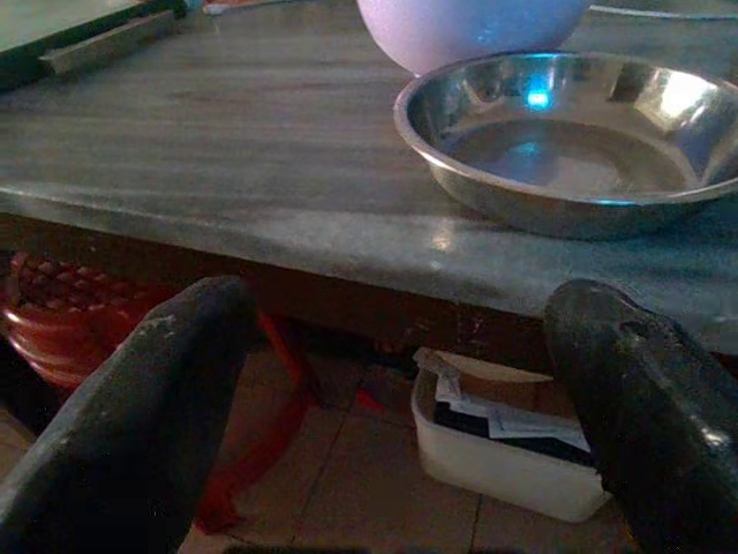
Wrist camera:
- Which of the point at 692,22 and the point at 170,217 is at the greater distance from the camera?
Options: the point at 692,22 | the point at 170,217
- the point at 692,22
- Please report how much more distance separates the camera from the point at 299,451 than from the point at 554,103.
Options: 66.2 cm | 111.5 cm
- 66.2 cm
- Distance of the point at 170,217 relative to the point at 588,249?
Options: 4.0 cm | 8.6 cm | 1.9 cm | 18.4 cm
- 18.4 cm
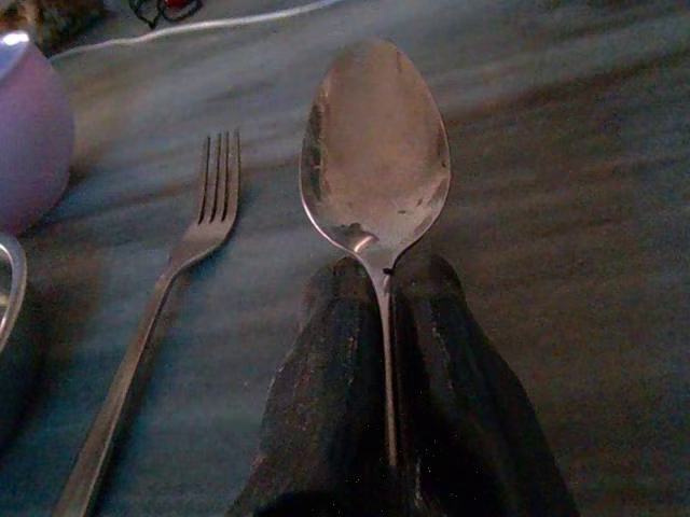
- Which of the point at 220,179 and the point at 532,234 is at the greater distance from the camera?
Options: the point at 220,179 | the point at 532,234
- the point at 220,179
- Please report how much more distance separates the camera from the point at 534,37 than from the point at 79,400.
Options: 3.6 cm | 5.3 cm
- 5.3 cm
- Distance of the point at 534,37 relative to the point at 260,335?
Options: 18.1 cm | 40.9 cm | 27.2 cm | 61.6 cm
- 18.1 cm
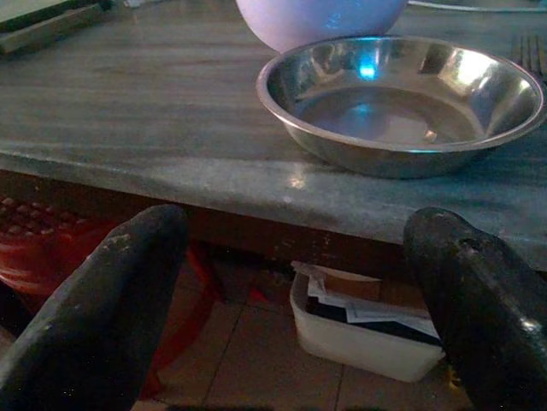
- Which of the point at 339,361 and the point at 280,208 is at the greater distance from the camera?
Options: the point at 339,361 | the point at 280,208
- the point at 339,361
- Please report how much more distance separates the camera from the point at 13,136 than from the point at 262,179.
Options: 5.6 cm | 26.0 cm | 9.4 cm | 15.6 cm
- 5.6 cm
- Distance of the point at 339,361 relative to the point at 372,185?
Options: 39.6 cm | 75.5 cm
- 75.5 cm
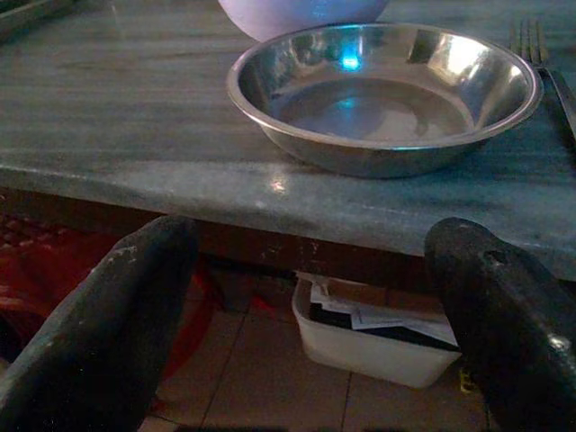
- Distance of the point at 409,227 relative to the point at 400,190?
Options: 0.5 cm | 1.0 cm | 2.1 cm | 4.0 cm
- 2.1 cm
